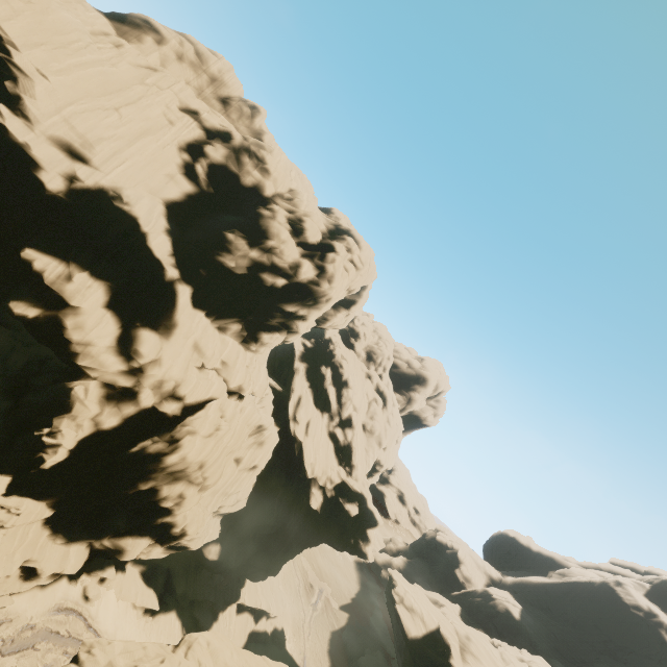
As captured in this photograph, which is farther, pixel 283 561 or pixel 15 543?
pixel 283 561

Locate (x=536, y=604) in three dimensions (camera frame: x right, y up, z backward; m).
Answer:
(38.60, -51.69, -63.50)

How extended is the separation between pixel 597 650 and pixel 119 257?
8881cm

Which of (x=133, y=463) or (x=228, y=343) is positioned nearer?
(x=133, y=463)

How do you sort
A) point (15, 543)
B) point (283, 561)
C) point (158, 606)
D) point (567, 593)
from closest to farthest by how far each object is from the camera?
1. point (15, 543)
2. point (158, 606)
3. point (283, 561)
4. point (567, 593)

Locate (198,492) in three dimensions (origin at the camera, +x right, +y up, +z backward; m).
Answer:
(-11.02, -12.97, -27.22)

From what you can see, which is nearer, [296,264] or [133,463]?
[133,463]

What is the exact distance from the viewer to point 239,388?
2852 centimetres

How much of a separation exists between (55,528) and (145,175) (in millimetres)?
26584

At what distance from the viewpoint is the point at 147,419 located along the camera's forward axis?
2375 cm

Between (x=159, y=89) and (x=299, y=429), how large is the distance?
3755 centimetres

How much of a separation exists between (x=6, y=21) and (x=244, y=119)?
19.4 metres

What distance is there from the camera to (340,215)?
39219mm

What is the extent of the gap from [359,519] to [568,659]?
47930 millimetres

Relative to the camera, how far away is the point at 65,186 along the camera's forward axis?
22.5m

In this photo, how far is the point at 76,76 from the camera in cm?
2256

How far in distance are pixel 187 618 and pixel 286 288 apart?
34.7 meters

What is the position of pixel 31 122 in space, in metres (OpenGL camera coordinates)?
(-18.89, 13.21, -20.88)

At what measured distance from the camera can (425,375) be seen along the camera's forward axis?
75812 millimetres

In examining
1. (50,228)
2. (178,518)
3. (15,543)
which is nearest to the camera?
(15,543)

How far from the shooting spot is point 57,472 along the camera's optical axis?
67.7 ft

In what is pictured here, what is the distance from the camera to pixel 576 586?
209ft

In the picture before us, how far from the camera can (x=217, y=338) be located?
27.9 m
